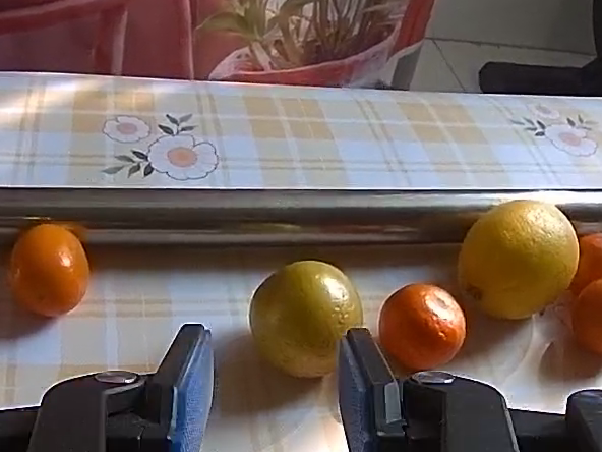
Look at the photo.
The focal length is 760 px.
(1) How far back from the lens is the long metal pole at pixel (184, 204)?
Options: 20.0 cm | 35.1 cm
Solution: 35.1 cm
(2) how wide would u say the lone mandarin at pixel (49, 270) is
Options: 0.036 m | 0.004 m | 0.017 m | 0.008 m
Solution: 0.036 m
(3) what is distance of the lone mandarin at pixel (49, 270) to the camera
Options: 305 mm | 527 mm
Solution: 305 mm
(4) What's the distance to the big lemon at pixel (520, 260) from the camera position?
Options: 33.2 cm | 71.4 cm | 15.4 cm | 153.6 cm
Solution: 33.2 cm
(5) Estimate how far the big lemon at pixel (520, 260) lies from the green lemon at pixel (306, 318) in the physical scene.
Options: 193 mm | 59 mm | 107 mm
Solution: 107 mm
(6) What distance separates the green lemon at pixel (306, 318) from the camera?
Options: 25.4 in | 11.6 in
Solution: 11.6 in
